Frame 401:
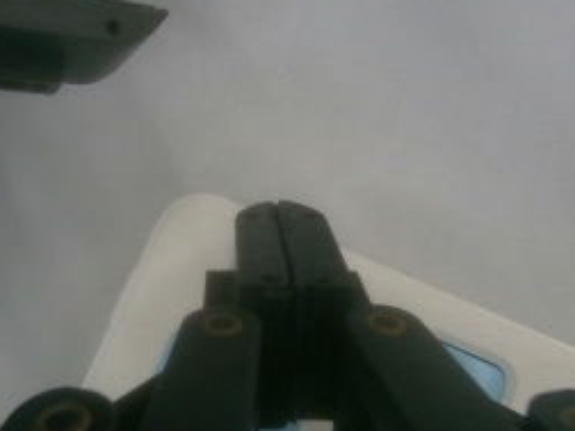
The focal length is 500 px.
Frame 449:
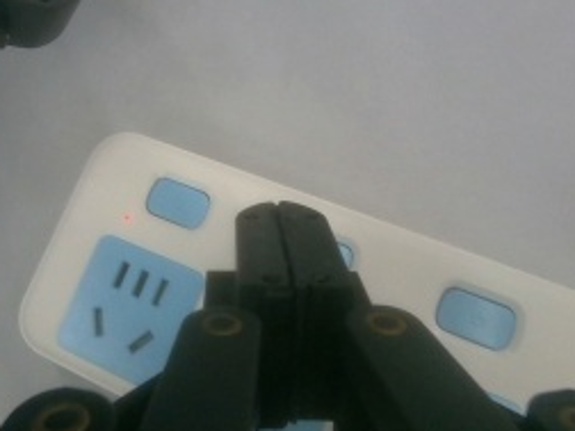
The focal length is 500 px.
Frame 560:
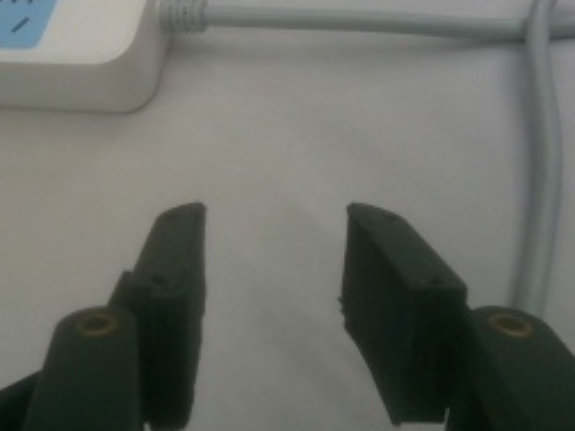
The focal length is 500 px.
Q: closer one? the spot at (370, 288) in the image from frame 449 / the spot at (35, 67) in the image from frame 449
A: The spot at (370, 288) in the image from frame 449
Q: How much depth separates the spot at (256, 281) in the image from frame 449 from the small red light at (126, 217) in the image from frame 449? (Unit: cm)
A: 6.3 cm
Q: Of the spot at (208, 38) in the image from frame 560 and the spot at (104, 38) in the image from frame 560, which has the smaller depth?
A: The spot at (104, 38) in the image from frame 560
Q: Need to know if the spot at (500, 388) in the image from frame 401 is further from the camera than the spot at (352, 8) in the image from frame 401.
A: No
